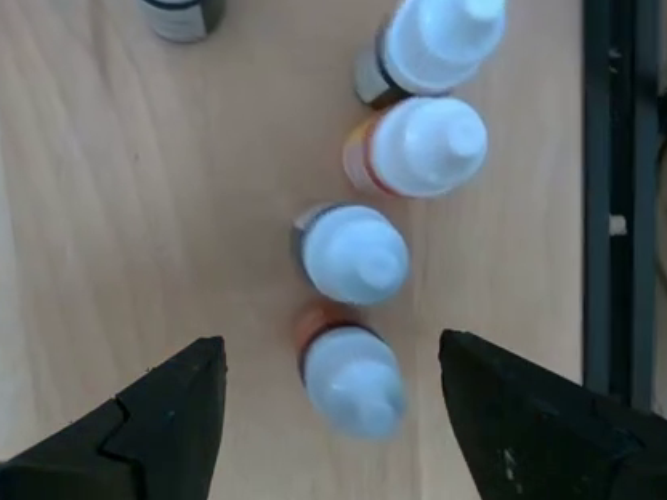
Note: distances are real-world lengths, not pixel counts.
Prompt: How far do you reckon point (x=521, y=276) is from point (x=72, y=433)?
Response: roughly 0.109 m

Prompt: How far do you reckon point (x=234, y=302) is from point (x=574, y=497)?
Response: roughly 0.078 m

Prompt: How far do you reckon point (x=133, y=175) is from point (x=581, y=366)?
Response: roughly 0.122 m

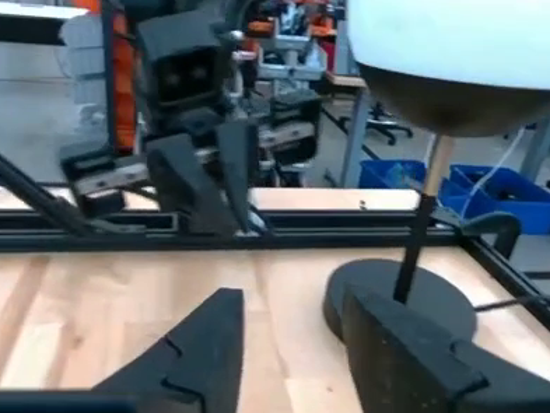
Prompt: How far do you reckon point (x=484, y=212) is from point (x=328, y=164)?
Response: roughly 1.028 m

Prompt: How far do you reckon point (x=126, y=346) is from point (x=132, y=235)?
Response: roughly 0.164 m

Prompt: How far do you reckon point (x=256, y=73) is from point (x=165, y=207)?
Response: roughly 1.834 m

